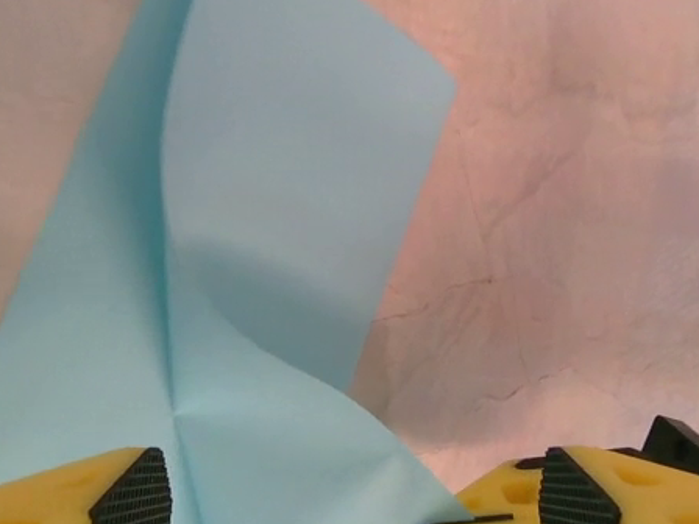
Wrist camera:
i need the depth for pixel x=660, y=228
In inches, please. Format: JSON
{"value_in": 12.9}
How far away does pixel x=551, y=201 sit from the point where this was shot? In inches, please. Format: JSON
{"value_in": 9.7}
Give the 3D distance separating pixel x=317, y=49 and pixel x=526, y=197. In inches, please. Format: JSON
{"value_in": 4.4}
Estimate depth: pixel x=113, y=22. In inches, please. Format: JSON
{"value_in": 4.8}
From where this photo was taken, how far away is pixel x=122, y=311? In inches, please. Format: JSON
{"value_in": 5.2}
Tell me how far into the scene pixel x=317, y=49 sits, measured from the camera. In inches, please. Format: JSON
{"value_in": 6.2}
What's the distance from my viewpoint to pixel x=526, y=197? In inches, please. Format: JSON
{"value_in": 9.2}
